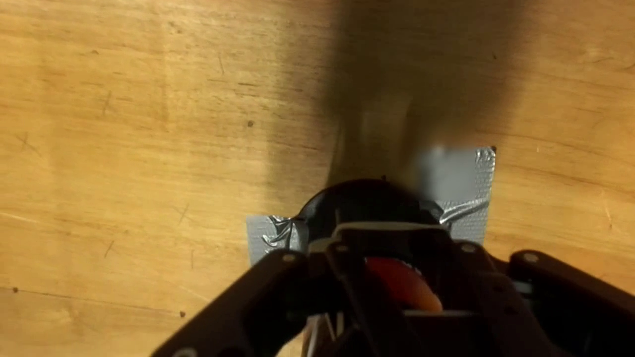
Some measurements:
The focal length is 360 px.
**I'm checking: the spot at pixel column 113, row 47 further than 100 mm from the camera?**
yep

**Looking at this photo, what's the depth of the spot at pixel column 605, row 200? Measure in mm. Just the number.**
238

**how far between the spot at pixel column 605, row 200 and the spot at pixel column 100, row 173
Measure in mm. Just the number.**
337

